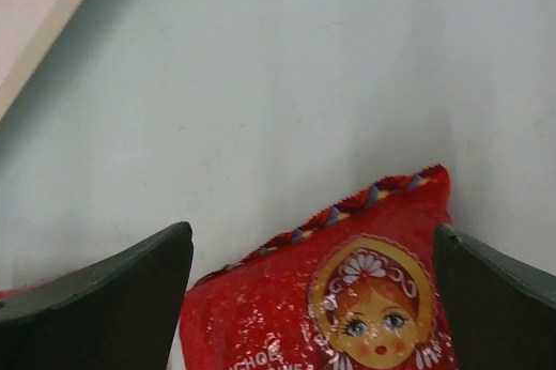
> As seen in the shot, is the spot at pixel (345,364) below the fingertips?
yep
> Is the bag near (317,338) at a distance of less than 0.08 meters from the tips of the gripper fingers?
nope
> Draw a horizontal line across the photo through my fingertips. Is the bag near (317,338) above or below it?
below
